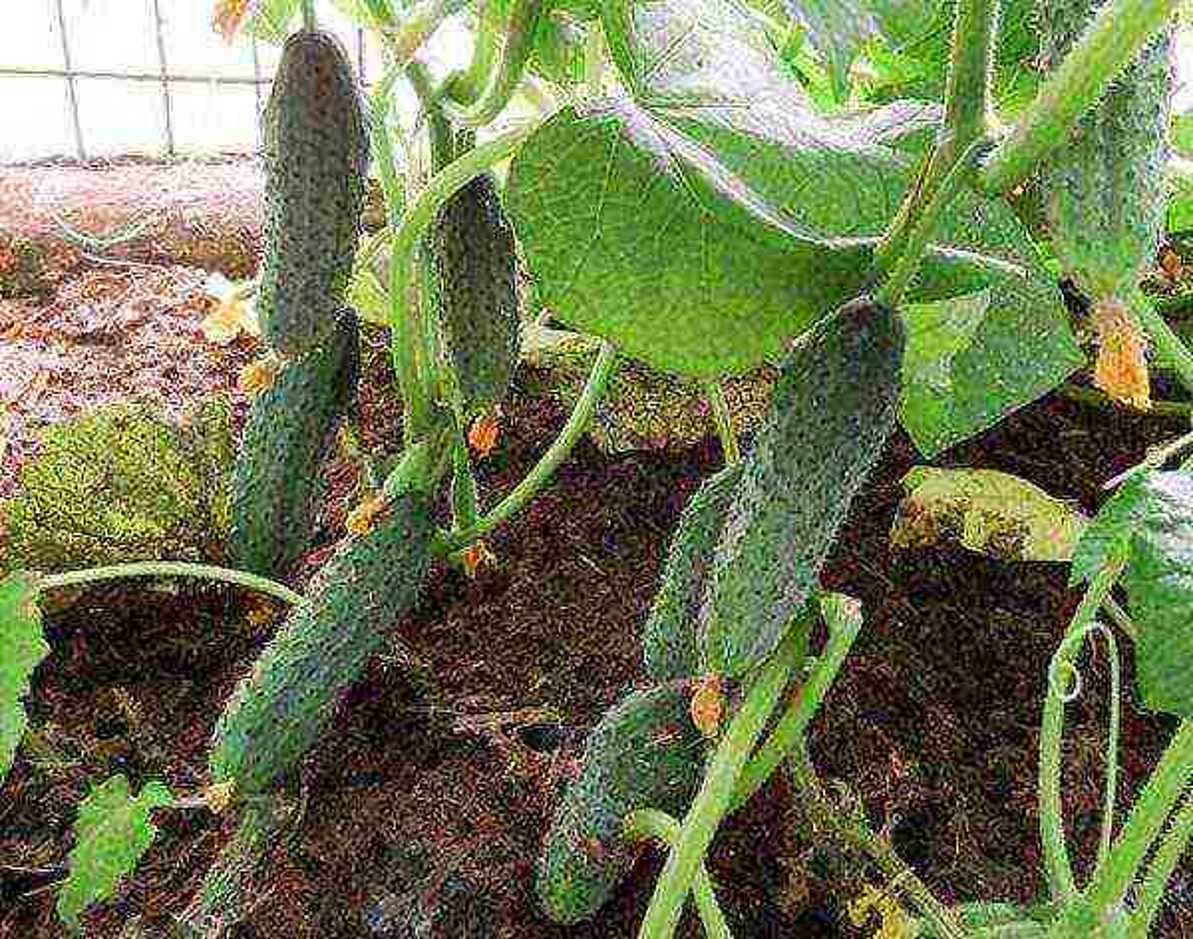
Prompt: Estimate the camera's range to the vine stem at 1054,739. Roughly is fine.
Response: 65 centimetres

Prompt: closer one? the dark green cucumber at 802,482 / the green stem at 398,285
Response: the dark green cucumber

Prompt: What distance is there between the dark green cucumber at 802,482 and the green stem at 398,285? Roughly is fine.
Response: 17 centimetres

Prompt: how long the vine stem at 1054,739 is? Roughly is fine.
Response: 10 centimetres

Prompt: Could a parallel gripper set to 5 centimetres close around the dark green cucumber at 802,482? Write 1 for yes and 0 for no.
Response: 1

Prompt: What's your best estimate of how long the dark green cucumber at 802,482 is? Roughly is fine.
Response: 11 centimetres

